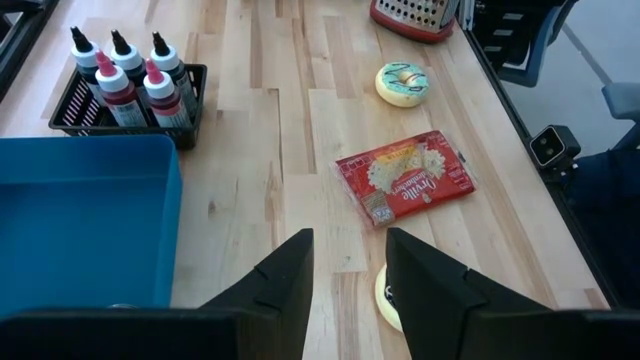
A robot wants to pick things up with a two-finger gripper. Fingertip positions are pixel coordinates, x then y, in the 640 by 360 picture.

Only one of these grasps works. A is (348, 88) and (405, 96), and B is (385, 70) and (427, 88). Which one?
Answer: B

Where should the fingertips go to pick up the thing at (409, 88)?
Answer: [[372, 79], [427, 99]]

